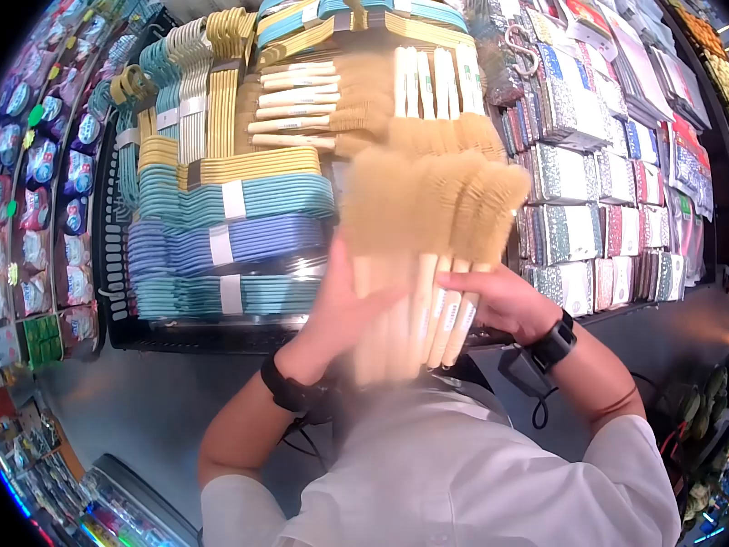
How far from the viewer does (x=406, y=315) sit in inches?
11.28

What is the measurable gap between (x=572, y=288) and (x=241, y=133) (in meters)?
0.613

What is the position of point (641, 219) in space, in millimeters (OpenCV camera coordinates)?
(503, -101, 313)

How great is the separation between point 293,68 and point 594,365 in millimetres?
654

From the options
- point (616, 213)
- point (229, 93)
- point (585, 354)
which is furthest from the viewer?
point (229, 93)

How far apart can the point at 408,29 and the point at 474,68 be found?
135 millimetres

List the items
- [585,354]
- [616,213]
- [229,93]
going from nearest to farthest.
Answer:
[585,354] < [616,213] < [229,93]

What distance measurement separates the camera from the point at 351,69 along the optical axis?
0.406m

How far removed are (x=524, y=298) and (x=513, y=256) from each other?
0.214 meters

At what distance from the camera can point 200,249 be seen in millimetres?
365

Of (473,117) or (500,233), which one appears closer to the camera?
(500,233)

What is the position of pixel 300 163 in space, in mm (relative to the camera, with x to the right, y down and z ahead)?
(-107, -180, 428)

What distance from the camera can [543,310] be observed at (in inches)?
10.02

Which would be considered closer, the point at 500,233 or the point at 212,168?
the point at 500,233

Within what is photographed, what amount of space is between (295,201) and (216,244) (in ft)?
0.451

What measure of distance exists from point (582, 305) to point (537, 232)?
144 millimetres

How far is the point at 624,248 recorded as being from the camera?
1.066ft

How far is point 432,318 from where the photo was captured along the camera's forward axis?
304mm

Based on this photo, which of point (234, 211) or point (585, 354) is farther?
point (234, 211)

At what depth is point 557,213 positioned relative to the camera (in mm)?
345

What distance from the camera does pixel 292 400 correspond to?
25.2 cm

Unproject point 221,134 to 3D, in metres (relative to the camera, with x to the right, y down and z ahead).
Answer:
(-0.257, -0.245, 0.406)

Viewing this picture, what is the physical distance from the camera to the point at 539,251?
389mm
